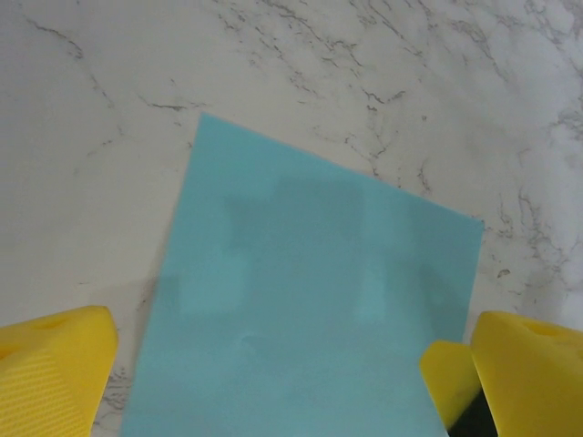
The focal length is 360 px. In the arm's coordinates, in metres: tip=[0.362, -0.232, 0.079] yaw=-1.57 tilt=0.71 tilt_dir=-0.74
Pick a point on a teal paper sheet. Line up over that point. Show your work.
Teal paper sheet: pixel (312, 278)
Spot straight below the gripper: (216, 283)
Error right in the image ≈ 0.048 m
Error up in the image ≈ -0.002 m
Image right, in the arm's axes = (cos(yaw), sin(yaw)) = (cos(-1.57), sin(-1.57)) = (0.001, -1.000)
Image up, in the arm's axes = (-sin(yaw), cos(yaw)) = (1.000, 0.001)
Move = error right × image right + error up × image up = 0.048 × (0.001, -1.000) + (-0.002) × (1.000, 0.001) = (-0.002, -0.048) m
New position = tip + move = (0.362, -0.232) + (-0.002, -0.048) = (0.360, -0.280) m
Distance to move = √((-0.002)² + (-0.048)²) = 0.048 m
Lined up before moving (within 0.02 m)? 0.048 ≥ 0.02, so no
